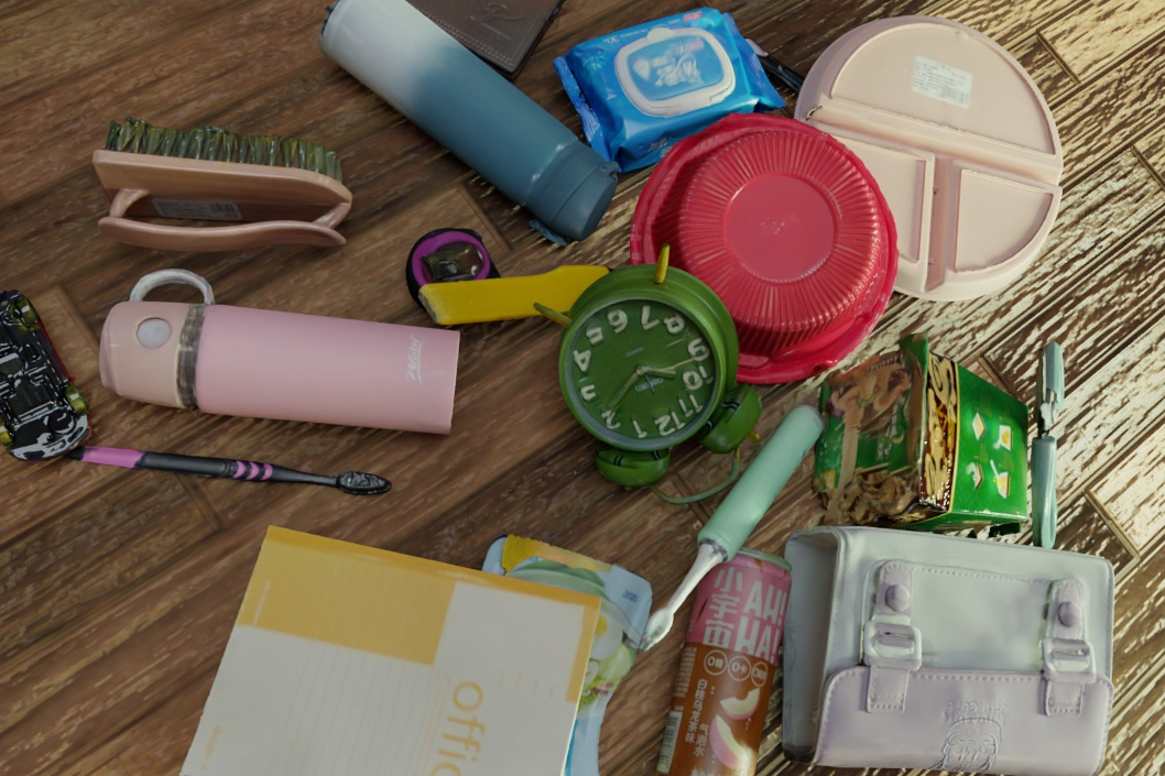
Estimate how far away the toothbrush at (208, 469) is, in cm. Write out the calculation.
Opposite edges: (68, 455), (392, 486)
True size across the view ~ 19.5 cm
Size in the image = sqrt((392 - 68)**2 + (486 - 455)**2) = 325 px
Focal length ~ 1010 px
Depth = focal length * true size / size in the image = 1010 * 19.5 / 325 = 60.6 cm
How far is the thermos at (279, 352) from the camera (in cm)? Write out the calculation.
Opposite edges: (103, 325), (454, 395)
True size across the view ~ 21.6 cm
Size in the image = sqrt((454 - 103)**2 + (395 - 325)**2) = 358 px
Depth = focal length * true size / size in the image = 1010 * 21.6 / 358 = 60.9 cm
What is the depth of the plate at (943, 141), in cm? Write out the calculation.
Opposite edges: (866, 23), (1015, 278)
True size across the view ~ 22.5 cm
Size in the image = sqrt((1015 - 866)**2 + (278 - 23)**2) = 295 px
Depth = focal length * true size / size in the image = 1010 * 22.5 / 295 = 77.0 cm
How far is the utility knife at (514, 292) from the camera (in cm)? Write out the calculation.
Opposite edges: (419, 297), (609, 271)
True size across the view ~ 12.5 cm
Size in the image = sqrt((609 - 419)**2 + (297 - 271)**2) = 192 px
Depth = focal length * true size / size in the image = 1010 * 12.5 / 192 = 65.8 cm
